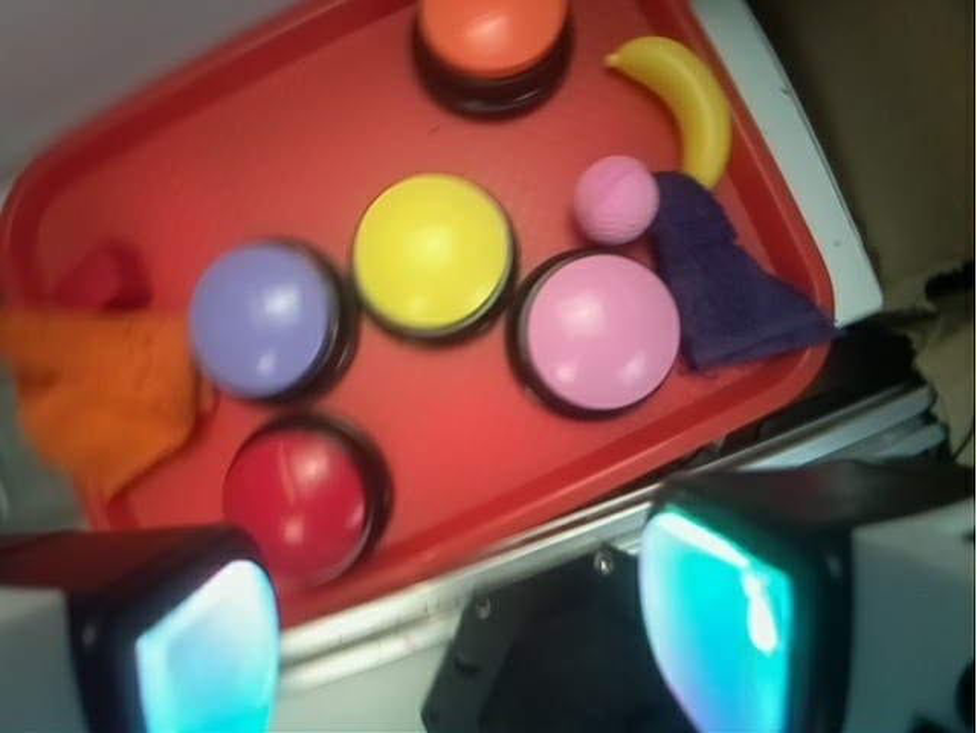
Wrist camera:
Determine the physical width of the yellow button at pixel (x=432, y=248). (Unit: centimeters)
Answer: 7.3
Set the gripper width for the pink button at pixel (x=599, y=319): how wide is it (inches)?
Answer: 3.0
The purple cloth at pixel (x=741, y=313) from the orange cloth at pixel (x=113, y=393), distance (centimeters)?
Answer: 31.5
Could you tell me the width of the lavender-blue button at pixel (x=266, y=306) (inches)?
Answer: 2.9
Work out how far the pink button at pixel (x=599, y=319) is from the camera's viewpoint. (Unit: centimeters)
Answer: 23.2
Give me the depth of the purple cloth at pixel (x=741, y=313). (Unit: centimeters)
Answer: 24.8
